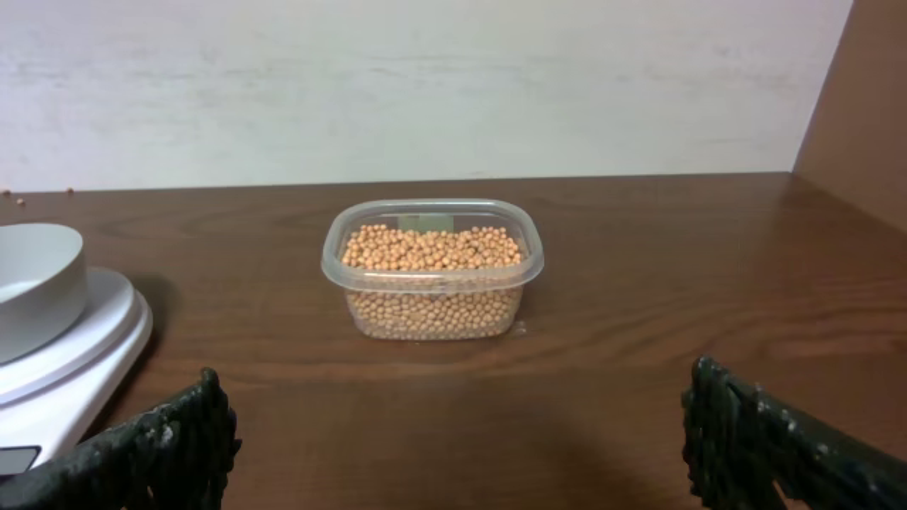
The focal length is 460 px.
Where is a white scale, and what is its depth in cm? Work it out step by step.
Location: (58, 381)
Edges: (34, 351), (99, 410)
Span in pixels = sqrt((99 - 34)^2 + (410 - 351)^2) = 88 px
True span ≈ 5.5 cm
Distance from the camera = focal length * true span / span in pixels = 460 * 5.5 / 88 = 28.8 cm
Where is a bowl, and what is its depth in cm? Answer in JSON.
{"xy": [43, 259], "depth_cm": 33.1}
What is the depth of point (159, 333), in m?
0.365
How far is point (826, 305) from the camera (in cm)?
38.1
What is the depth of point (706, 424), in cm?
8.2
